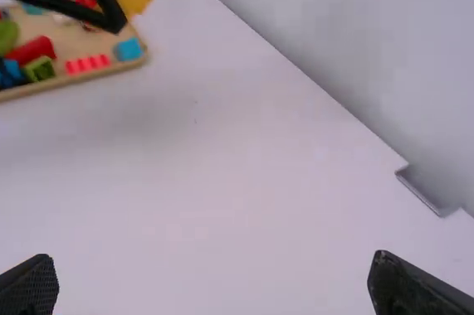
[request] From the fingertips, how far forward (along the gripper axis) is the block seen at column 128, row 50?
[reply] 421 mm forward.
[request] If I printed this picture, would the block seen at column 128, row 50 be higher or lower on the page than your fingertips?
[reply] In the picture, the block seen at column 128, row 50 appears higher than the fingertips.
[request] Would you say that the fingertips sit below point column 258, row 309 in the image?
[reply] No.
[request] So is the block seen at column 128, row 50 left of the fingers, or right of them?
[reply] Left, I think.
